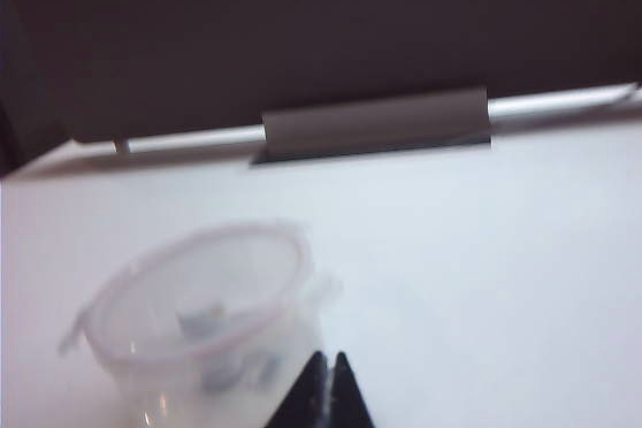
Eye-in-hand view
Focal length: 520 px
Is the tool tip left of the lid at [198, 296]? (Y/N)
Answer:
N
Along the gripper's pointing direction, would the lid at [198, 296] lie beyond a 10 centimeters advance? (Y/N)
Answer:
Y
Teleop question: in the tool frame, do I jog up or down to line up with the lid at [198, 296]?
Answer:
down
